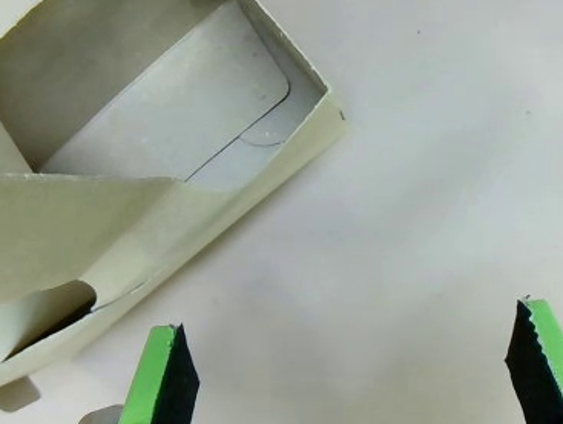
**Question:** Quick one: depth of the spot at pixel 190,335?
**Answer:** 25.7 cm

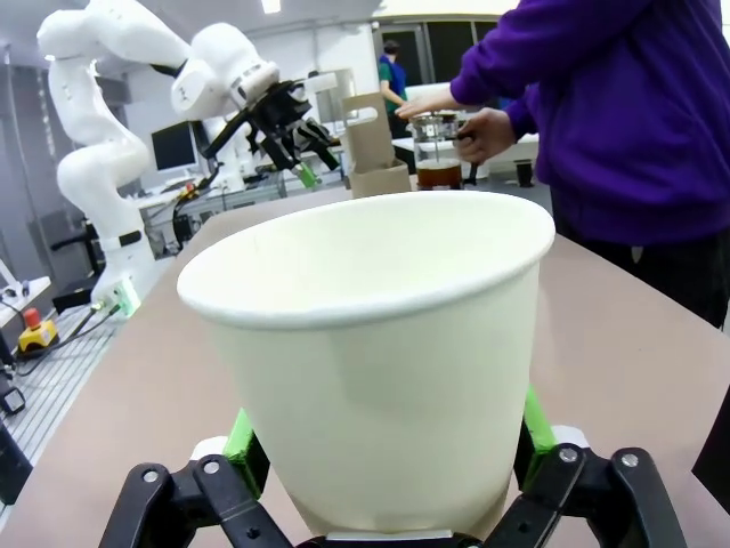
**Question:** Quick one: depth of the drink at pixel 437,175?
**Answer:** 73.6 cm

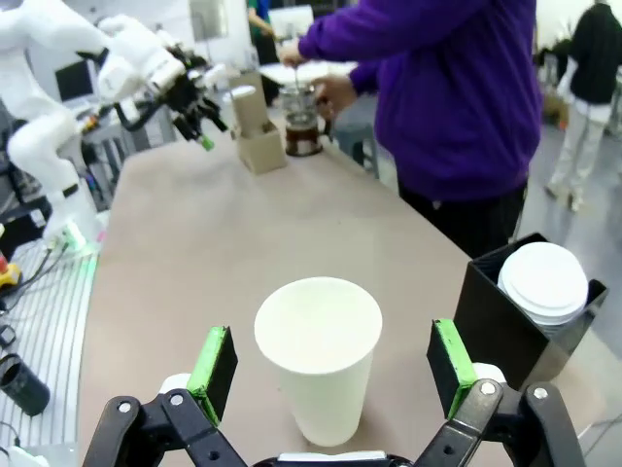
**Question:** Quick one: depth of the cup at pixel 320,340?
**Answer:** 22.9 cm

